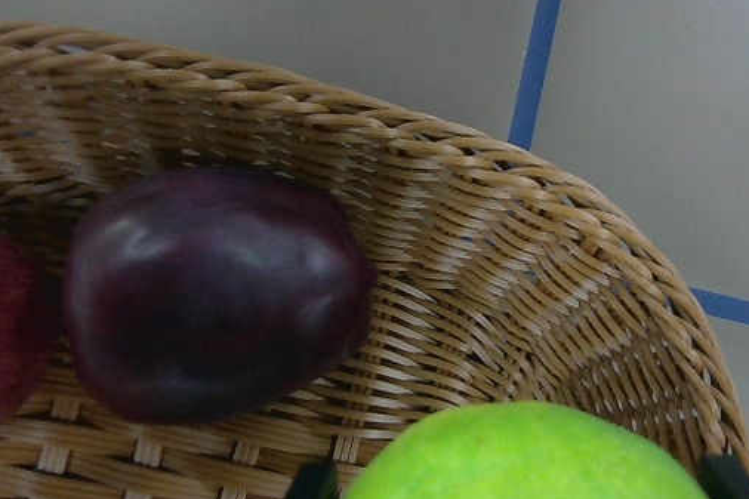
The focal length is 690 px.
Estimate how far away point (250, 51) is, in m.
0.27
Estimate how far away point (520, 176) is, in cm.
21.2
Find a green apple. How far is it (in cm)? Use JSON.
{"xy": [535, 492], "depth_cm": 12.5}
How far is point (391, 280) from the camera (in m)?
0.25
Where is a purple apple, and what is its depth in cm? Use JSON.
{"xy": [210, 295], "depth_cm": 18.9}
